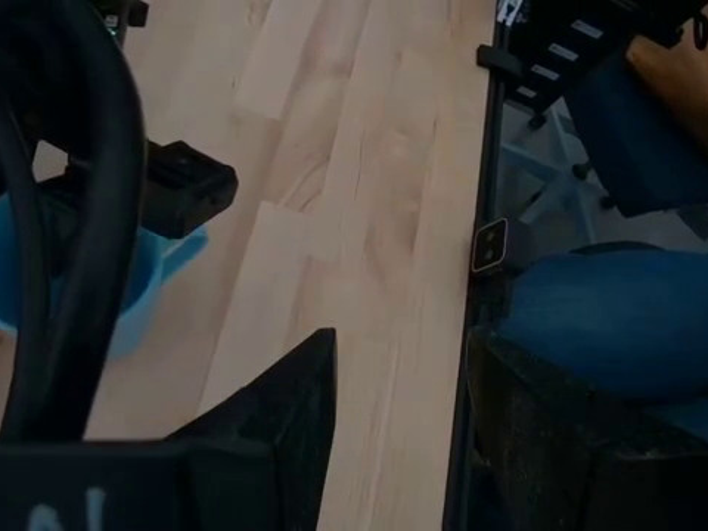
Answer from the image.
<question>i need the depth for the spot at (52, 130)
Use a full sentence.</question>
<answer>In camera coordinates, the spot at (52, 130) has a depth of 195 mm.</answer>
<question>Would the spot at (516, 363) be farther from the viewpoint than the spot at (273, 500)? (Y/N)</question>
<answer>Y</answer>
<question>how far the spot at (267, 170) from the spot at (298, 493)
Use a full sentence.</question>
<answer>The estimated distance from the spot at (298, 493) to the spot at (267, 170) is 359 mm.</answer>
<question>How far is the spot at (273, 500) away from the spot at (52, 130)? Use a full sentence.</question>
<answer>The spot at (52, 130) lies at a distance from the spot at (273, 500) of about 198 mm.</answer>
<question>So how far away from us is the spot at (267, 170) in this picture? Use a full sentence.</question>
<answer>From the viewpoint of this photo, the spot at (267, 170) is 404 mm away.</answer>
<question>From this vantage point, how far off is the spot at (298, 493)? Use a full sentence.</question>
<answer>In this image, the depth of the spot at (298, 493) is roughly 69 mm.</answer>
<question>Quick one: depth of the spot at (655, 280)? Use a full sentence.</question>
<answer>The distance from the camera to the spot at (655, 280) comes out to 596 mm.</answer>
